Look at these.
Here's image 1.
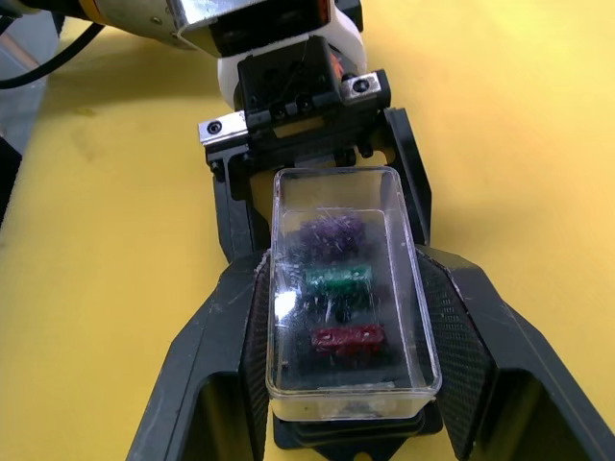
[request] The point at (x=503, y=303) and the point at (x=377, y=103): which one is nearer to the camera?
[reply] the point at (x=503, y=303)
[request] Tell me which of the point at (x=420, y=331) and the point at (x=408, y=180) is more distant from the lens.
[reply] the point at (x=408, y=180)
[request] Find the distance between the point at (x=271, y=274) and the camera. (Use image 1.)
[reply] 9cm
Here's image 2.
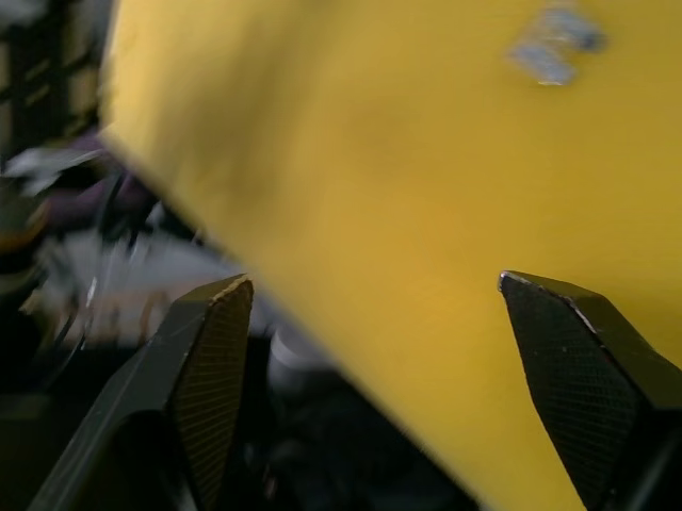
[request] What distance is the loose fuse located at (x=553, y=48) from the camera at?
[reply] 12cm
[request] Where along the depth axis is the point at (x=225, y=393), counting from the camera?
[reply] 8cm
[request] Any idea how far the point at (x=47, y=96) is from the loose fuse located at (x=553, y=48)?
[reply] 21cm
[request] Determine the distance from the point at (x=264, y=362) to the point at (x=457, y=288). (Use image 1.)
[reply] 4cm
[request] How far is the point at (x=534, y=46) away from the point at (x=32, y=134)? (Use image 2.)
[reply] 21cm
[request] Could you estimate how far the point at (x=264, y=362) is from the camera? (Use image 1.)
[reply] 8cm
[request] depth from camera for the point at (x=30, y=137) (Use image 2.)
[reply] 19cm
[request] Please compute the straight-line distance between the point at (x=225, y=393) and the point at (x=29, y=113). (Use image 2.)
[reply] 19cm
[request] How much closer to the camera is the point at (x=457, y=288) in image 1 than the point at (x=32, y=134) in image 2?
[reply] 12cm
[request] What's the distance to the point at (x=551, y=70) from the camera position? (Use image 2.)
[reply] 12cm
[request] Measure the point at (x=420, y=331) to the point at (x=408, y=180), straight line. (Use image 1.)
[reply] 6cm
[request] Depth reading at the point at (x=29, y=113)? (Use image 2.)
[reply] 19cm
